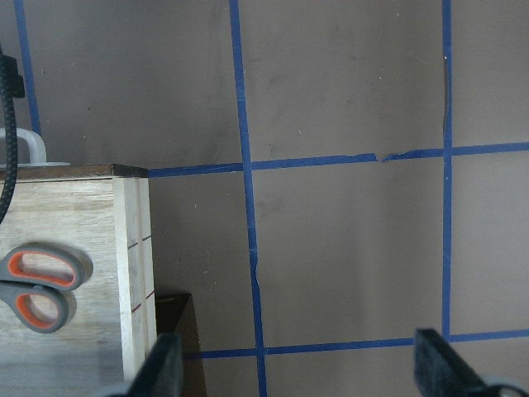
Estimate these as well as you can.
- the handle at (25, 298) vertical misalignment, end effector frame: Down by 5 cm.
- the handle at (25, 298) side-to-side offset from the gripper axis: Left by 24 cm.
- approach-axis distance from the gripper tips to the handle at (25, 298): 19 cm.
